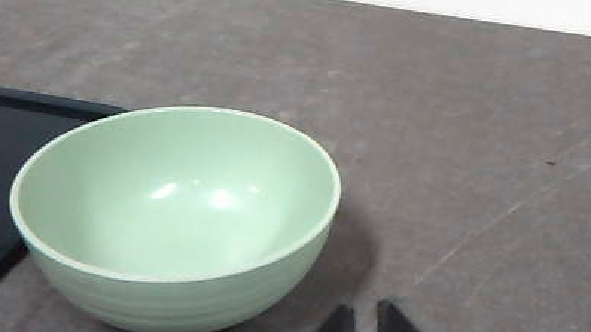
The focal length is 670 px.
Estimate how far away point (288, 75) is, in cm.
53.9
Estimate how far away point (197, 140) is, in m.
0.355
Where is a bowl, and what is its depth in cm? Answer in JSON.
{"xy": [177, 218], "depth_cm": 35.5}
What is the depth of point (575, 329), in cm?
32.0
